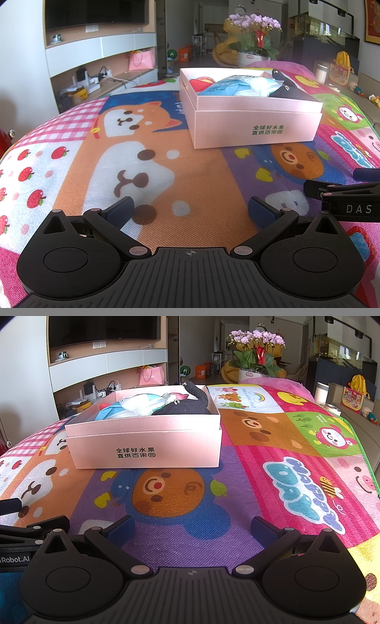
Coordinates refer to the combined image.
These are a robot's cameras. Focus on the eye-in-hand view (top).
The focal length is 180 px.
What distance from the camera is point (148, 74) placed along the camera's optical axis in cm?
197.2

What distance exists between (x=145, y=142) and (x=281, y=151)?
18.4cm

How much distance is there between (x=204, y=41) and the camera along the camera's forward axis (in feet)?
15.31

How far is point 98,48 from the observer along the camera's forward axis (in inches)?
43.37

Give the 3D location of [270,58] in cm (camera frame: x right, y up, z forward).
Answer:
(54.9, 67.5, 100.2)

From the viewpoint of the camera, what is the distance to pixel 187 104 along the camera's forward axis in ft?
0.80

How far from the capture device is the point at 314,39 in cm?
142.8

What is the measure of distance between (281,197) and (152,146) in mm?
166

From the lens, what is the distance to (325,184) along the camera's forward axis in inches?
5.04

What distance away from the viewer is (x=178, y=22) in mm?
3239

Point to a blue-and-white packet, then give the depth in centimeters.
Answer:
(237, 87), 20.9 centimeters

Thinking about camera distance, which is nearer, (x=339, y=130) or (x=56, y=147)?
(x=56, y=147)

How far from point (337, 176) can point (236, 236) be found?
0.17m

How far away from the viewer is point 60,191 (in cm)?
16.0

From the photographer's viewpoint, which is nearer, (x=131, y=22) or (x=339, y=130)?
(x=339, y=130)

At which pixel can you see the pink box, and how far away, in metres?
(249, 118), 0.200 metres

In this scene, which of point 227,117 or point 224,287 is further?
point 227,117

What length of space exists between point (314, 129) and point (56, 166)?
1.243 ft

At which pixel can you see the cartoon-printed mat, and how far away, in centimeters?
(166, 180), 18.0 centimeters

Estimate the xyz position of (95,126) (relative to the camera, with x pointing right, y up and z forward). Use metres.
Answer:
(-0.166, 0.053, 0.275)
